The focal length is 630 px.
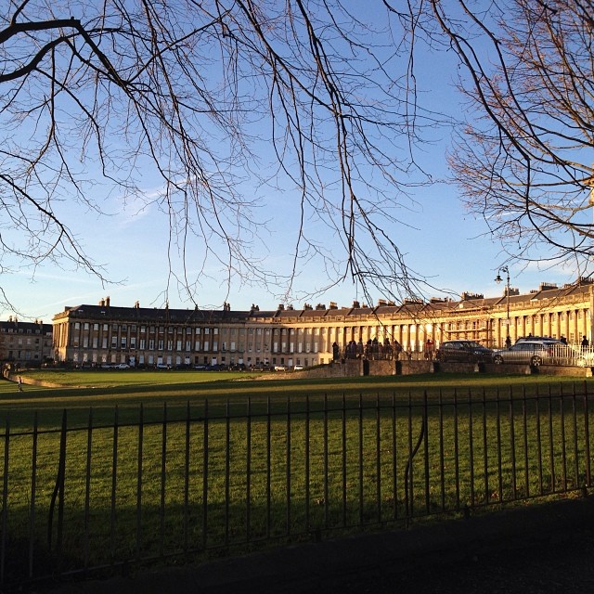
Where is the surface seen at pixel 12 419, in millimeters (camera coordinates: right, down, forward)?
(-8134, 3490, 17875)

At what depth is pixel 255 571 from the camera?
15.8ft

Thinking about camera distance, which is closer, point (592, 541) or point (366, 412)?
point (592, 541)

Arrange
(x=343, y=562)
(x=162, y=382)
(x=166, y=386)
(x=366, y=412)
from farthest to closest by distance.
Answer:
1. (x=162, y=382)
2. (x=166, y=386)
3. (x=366, y=412)
4. (x=343, y=562)

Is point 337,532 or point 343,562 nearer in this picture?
point 343,562

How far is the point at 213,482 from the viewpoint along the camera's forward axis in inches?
351

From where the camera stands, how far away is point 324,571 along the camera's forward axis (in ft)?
16.7

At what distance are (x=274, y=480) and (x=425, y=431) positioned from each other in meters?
3.23

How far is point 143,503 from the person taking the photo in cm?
780

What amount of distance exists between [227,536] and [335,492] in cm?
293

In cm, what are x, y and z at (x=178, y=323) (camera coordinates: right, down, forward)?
(-116, 26, 613)

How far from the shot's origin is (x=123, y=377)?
2322 inches

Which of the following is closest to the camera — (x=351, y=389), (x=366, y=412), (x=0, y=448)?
(x=0, y=448)

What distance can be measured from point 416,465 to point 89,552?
5477mm

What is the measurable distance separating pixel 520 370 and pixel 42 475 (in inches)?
1075

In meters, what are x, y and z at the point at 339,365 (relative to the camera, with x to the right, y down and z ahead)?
(3.07, 4.95, 45.41)

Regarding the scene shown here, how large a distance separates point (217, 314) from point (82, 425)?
1061cm

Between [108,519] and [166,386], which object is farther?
[166,386]

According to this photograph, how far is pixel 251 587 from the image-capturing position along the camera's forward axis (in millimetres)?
4711

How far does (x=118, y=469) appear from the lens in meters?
10.1

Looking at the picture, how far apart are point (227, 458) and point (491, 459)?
237 inches

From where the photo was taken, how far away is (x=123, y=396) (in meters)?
26.3

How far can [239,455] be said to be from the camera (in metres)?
10.9
